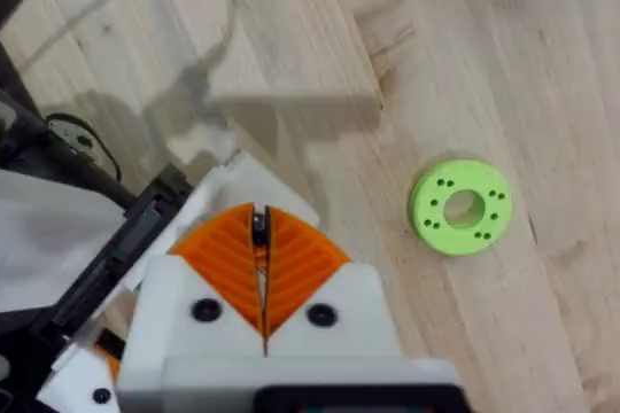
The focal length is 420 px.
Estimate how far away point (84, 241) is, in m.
0.180
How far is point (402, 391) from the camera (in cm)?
9.7
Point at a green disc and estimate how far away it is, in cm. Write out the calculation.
Position in the image: (460, 233)
Edges: (410, 207), (511, 207)
Apparent span = 511 − 410 = 101 px
Actual span ≈ 9.1 cm
Depth = focal length × actual span / apparent span = 420 × 9.1 / 101 = 37.8 cm
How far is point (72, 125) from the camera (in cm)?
37.1
